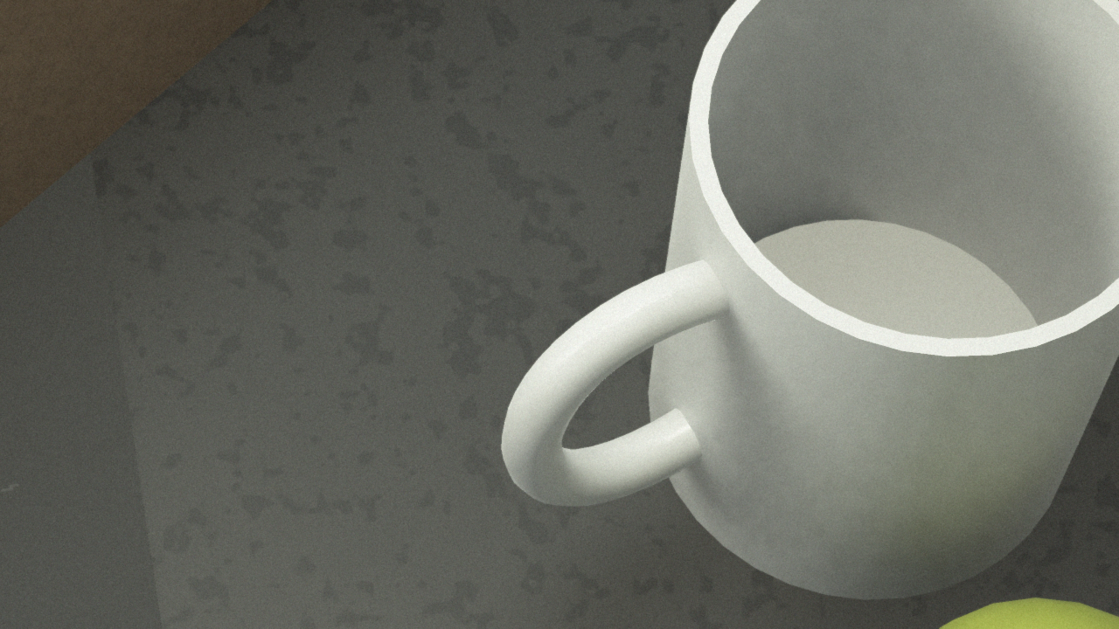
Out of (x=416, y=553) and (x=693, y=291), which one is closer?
(x=693, y=291)

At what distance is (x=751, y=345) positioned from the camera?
0.48 meters

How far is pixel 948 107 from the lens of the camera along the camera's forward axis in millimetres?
537

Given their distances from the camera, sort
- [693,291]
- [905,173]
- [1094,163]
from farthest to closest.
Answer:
[905,173], [1094,163], [693,291]

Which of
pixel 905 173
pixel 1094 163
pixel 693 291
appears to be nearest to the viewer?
pixel 693 291

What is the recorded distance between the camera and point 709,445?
524mm

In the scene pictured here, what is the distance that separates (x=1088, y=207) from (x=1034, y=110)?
0.02 metres

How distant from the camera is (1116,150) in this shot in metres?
0.51

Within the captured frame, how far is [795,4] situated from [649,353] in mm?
92

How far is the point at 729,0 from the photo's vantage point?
1.980 ft

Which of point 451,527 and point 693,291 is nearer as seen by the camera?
point 693,291

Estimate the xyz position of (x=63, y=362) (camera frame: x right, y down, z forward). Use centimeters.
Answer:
(-9.2, 0.9, 56.0)

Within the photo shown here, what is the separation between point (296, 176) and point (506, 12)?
0.181 feet

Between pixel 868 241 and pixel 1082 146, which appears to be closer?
pixel 1082 146

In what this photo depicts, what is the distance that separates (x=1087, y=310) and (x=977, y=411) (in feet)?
0.08

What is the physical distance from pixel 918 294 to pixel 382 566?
11.4 cm

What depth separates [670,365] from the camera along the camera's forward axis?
52.7 cm

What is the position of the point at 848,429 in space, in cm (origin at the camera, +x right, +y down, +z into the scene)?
(4.6, 1.8, 48.6)

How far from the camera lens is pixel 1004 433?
0.49m

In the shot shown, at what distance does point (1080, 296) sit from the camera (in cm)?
54.1

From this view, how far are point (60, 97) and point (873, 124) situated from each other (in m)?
0.15

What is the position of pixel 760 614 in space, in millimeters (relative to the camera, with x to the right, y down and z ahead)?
(36, 54, 543)

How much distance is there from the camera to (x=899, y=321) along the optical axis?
567 millimetres
